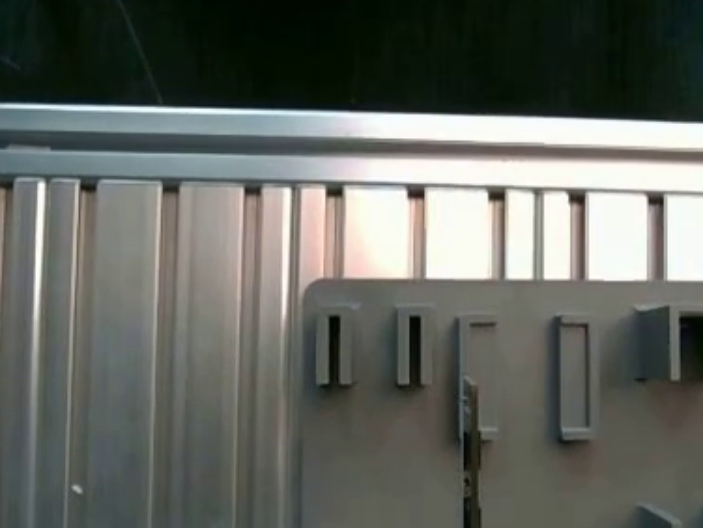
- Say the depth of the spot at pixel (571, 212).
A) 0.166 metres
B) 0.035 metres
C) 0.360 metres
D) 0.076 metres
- C
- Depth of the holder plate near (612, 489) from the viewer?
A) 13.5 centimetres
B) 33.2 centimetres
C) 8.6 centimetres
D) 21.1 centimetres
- B
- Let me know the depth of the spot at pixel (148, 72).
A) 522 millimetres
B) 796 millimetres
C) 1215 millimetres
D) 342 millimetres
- C
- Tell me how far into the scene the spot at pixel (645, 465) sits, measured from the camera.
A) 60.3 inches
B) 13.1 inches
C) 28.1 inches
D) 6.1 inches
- B
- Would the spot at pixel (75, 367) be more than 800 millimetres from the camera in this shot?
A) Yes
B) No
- B
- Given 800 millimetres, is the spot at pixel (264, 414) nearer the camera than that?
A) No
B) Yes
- B
